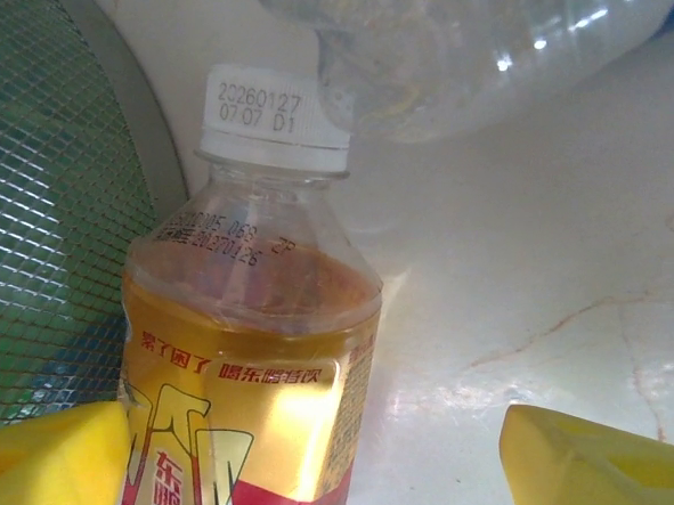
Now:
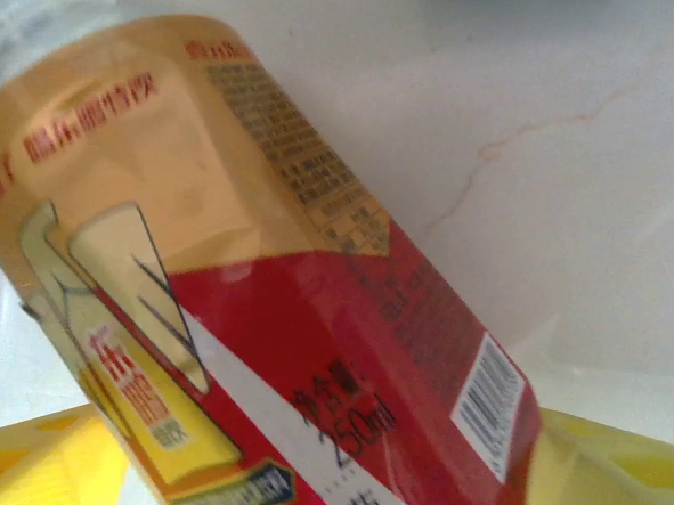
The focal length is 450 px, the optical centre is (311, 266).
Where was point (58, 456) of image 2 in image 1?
on the gripper
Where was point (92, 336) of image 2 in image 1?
moved
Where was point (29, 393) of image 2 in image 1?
hidden
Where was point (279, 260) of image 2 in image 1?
moved
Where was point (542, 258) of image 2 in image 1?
out of view
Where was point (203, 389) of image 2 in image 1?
moved
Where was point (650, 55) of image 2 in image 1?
out of view
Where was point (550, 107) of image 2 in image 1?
out of view
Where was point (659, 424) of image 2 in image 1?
out of view
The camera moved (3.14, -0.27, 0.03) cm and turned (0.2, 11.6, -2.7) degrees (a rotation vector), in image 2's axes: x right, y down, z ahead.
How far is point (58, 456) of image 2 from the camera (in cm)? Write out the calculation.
In image 1: it moves with the camera, so can't triangulate
Depth by eye ≈ 7.0 cm
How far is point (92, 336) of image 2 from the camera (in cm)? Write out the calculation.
In image 1: it moved, so can't triangulate
Depth by eye ≈ 6.7 cm
